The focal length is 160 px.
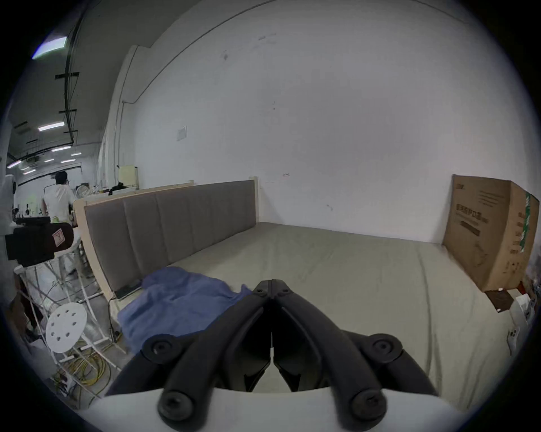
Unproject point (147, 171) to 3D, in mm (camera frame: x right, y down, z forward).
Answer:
(-2229, -814, 2266)

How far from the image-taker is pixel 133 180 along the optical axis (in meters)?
2.43

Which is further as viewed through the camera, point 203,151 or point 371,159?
point 203,151

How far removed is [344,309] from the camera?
396 millimetres

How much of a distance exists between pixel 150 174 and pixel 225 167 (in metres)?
1.85

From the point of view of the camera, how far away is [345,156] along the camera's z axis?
933 mm

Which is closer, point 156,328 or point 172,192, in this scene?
point 156,328

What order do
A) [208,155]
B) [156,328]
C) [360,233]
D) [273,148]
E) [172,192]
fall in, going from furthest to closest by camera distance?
[208,155]
[273,148]
[360,233]
[172,192]
[156,328]

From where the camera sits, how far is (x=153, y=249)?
1.871 ft

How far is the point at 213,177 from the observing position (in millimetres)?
1506

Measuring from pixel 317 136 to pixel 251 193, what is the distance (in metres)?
0.64

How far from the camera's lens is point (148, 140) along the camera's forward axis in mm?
2123

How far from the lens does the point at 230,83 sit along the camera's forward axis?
117.8 centimetres

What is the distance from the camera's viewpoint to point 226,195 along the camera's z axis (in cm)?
96.7

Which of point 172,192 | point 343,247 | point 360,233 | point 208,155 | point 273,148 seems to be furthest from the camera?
point 208,155

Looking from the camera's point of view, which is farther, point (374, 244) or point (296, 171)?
point (296, 171)

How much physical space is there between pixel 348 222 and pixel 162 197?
110.2cm

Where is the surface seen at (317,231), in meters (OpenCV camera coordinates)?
(0.326, 0.103, 1.063)

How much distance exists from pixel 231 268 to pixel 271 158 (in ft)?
2.87

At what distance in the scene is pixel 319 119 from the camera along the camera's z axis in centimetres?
94.2

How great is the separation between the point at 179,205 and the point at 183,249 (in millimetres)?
221

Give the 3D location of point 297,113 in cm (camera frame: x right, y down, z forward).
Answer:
(19.4, -74.7, 100.2)

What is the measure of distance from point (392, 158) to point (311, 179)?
58.3 cm
